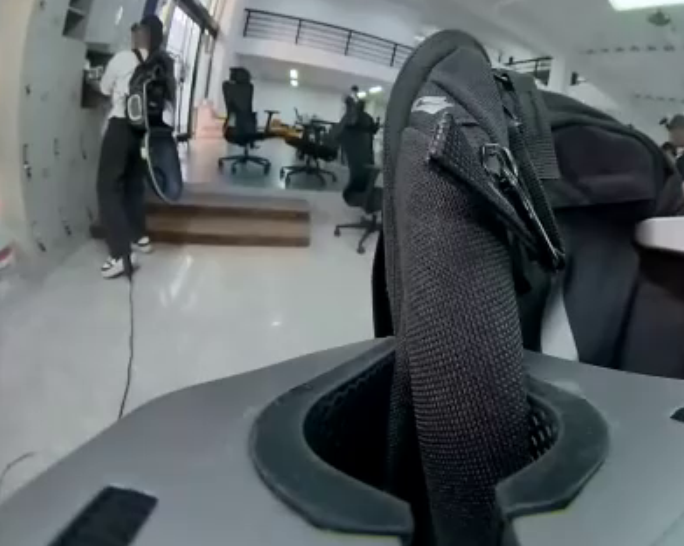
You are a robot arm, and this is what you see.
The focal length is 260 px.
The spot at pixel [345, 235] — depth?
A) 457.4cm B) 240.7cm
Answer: B
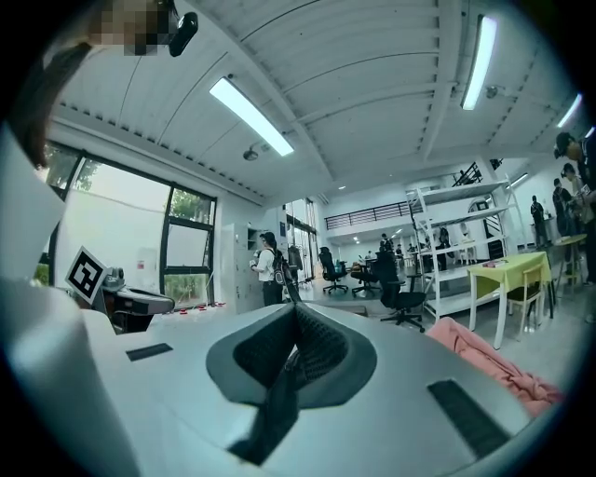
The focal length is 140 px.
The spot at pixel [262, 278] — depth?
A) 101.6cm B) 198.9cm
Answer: B
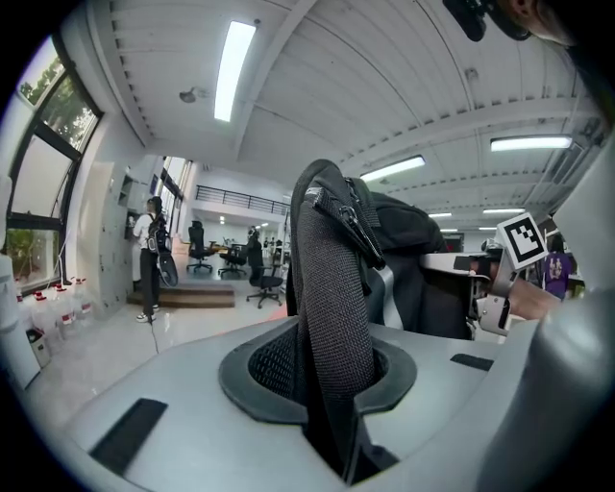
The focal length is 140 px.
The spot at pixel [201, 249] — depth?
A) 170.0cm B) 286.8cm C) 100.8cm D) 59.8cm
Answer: B
